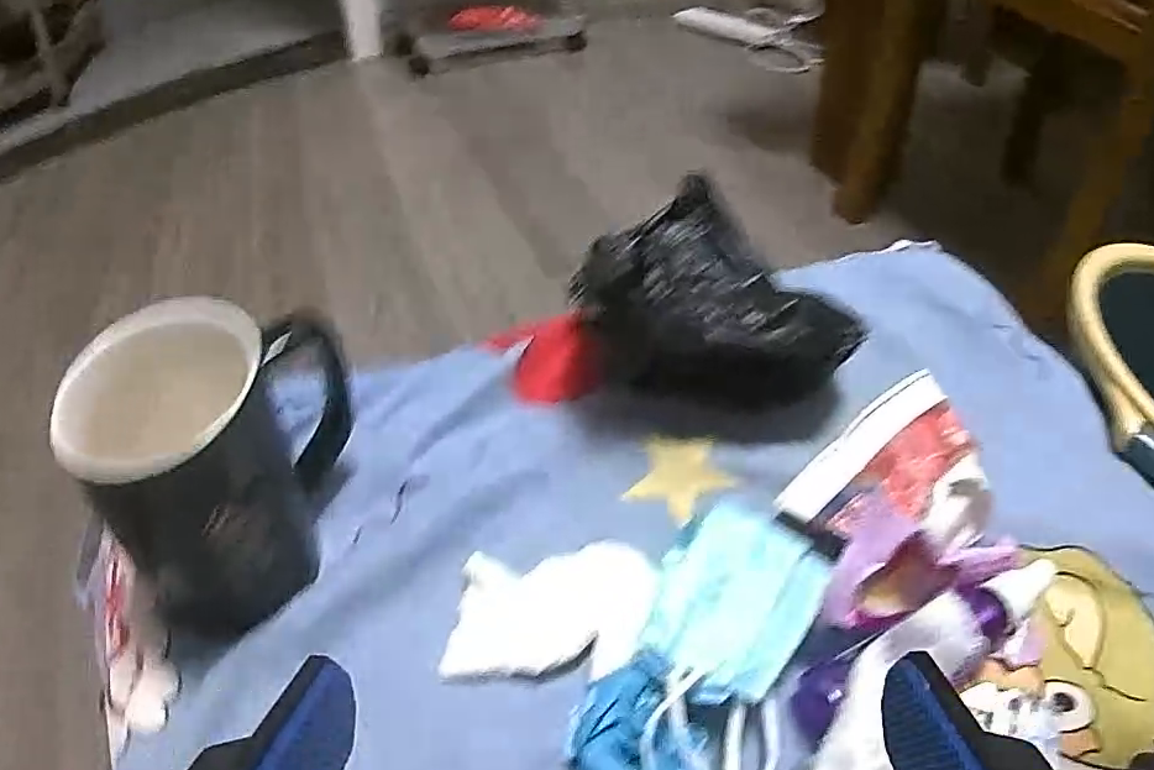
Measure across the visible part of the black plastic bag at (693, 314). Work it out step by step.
Real size: about 12.1 cm
Edge pixels: (609, 234), (789, 405)
Size in pixels = sqrt((789 - 609)^2 + (405 - 234)^2) = 248 px
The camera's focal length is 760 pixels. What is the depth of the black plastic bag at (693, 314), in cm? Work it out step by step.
Distance = focal length * real size / size in pixels = 760 * 12.1 / 248 = 37.1 cm
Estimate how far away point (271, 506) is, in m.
0.25
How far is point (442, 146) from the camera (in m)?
1.04
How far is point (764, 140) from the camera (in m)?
1.07
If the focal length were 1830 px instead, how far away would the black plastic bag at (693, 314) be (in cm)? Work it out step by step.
Distance = focal length * real size / size in pixels = 1830 * 12.1 / 248 = 89.3 cm
